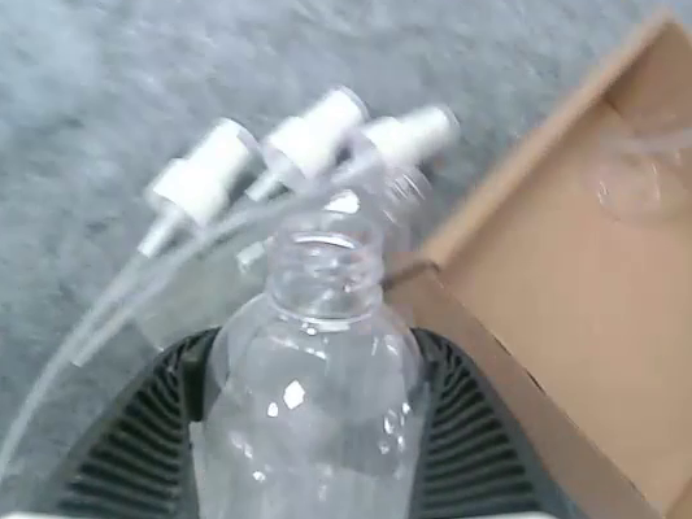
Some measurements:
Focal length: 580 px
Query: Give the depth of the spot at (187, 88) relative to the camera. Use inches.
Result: 9.4
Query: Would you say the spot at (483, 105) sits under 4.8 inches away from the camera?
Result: No
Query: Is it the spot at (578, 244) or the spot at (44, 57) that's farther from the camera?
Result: spot at (578, 244)
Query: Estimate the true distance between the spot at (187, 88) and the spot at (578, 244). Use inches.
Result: 8.0
